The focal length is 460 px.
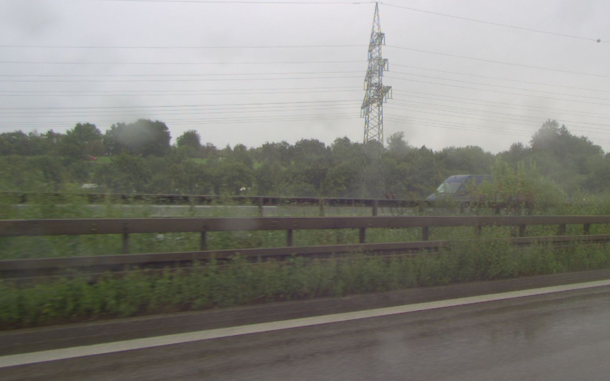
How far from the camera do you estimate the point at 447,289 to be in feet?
24.6

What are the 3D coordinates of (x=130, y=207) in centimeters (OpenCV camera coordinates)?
(-275, 27, 775)

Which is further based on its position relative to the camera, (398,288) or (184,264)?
(398,288)

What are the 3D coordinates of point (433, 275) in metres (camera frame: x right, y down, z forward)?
(2.15, 1.36, 7.56)

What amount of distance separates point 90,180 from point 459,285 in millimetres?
5877

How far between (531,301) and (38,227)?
8.07 metres

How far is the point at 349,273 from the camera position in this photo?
6.88 meters

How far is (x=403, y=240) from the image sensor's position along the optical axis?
762cm

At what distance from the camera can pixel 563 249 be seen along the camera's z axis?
9332 mm

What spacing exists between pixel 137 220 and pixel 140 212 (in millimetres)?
1046

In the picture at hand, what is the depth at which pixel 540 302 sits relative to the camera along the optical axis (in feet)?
28.5

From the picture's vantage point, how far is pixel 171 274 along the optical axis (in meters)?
6.03

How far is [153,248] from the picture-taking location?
731cm

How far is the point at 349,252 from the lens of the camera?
7074mm

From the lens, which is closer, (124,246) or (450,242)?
(124,246)

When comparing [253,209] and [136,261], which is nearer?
[136,261]

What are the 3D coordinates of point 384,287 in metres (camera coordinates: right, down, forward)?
(1.25, 1.47, 7.16)

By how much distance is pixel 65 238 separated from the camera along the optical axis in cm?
656

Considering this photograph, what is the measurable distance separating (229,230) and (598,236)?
8139mm

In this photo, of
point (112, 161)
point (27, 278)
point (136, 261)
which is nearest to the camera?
point (27, 278)

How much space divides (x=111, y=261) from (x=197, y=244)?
1178 mm

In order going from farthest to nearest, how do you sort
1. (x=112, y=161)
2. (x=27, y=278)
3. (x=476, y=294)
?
(x=112, y=161), (x=476, y=294), (x=27, y=278)

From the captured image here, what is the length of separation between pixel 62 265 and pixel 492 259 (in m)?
6.61
